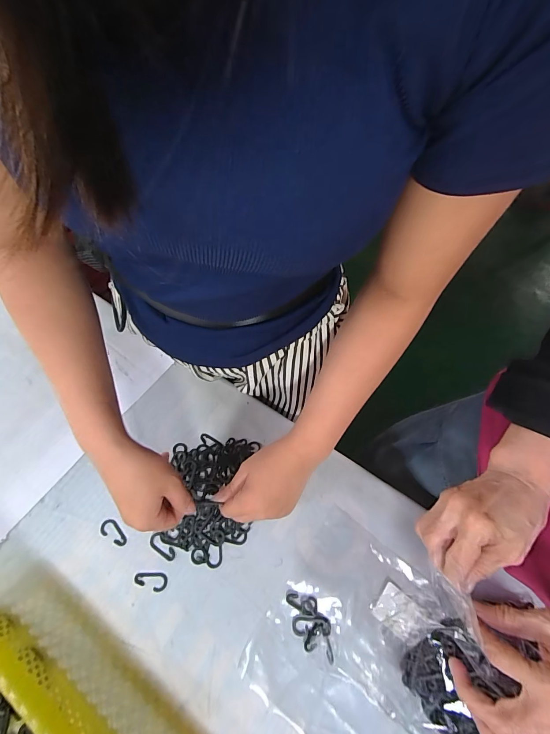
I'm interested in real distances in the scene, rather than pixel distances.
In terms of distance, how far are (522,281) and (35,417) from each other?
2.12 m

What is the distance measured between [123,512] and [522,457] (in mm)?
355

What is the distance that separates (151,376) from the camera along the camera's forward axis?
49.5 cm

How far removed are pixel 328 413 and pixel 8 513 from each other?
1.322ft

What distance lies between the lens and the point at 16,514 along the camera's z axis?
16.02 inches

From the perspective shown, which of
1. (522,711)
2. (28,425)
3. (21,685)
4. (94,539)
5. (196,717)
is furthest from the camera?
(28,425)

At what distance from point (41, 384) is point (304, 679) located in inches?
19.22

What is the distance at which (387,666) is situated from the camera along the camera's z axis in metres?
0.36

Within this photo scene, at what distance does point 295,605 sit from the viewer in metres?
0.38

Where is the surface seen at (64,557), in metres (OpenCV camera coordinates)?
(-0.243, 0.220, 0.390)

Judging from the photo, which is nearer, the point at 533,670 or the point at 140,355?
the point at 533,670

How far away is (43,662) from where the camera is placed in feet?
1.13

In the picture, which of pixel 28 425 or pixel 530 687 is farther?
pixel 28 425

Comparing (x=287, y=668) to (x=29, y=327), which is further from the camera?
(x=287, y=668)

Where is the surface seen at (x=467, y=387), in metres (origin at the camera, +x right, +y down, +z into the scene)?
(0.937, 0.102, 1.649)

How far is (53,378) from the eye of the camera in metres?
0.28

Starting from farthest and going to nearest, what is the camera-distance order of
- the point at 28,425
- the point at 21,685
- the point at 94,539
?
the point at 28,425 → the point at 94,539 → the point at 21,685

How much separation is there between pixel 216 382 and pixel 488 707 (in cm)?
41.0

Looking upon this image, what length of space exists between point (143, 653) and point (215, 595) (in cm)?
8.8

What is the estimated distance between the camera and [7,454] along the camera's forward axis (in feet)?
1.43

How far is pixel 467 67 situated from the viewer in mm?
127

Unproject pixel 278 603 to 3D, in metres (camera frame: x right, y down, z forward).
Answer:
(0.004, 0.268, 0.384)

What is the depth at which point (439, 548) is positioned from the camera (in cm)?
29.0
